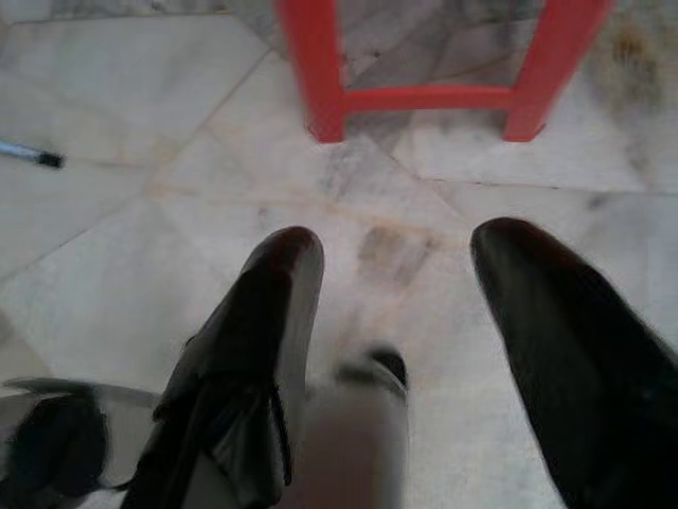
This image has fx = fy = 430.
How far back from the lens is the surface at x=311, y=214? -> Approximately 66.8 cm.
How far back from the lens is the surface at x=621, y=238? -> Approximately 59.6 cm.
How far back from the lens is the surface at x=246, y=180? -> Approximately 67.9 cm.
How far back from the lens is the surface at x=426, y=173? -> Approximately 64.0 cm.
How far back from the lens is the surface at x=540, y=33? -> Approximately 39.3 cm.
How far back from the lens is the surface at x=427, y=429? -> Approximately 60.7 cm.
